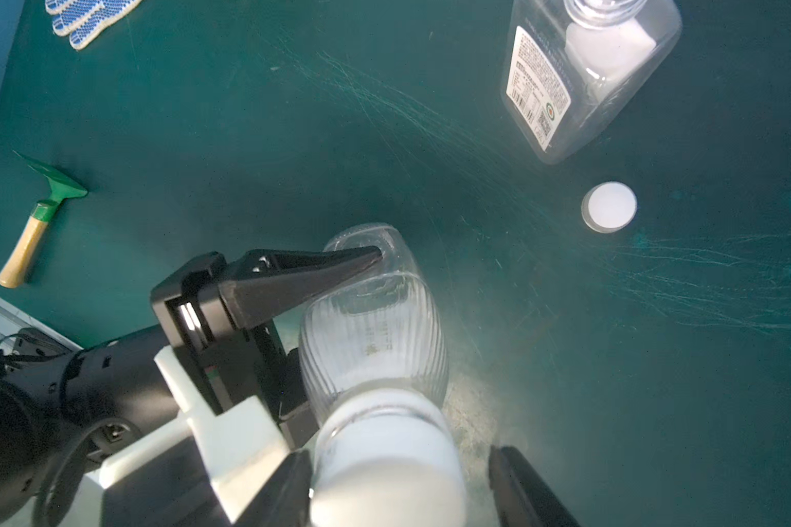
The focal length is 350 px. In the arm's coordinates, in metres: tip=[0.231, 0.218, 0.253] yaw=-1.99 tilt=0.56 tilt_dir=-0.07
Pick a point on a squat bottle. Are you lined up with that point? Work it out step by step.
Squat bottle: pixel (589, 73)
Spot straight below the gripper: (413, 476)
Offset right in the picture ≈ 0.080 m
Offset up in the picture ≈ 0.159 m
Picture right, in the arm's axes = (cos(yaw), sin(yaw)) = (cos(-1.99), sin(-1.99)) = (-0.407, -0.913)
Picture up, in the arm's axes = (-sin(yaw), cos(yaw)) = (0.913, -0.407)
Move = offset right × picture right + offset up × picture up = 0.080 × (-0.407, -0.913) + 0.159 × (0.913, -0.407) = (0.113, -0.138) m
Target = tip + move = (0.231, 0.218) + (0.113, -0.138) = (0.344, 0.080) m
Distance to move = √(0.113² + (-0.138)²) = 0.178 m
Lined up (within 0.02 m)? 0.178 ≥ 0.02, so no
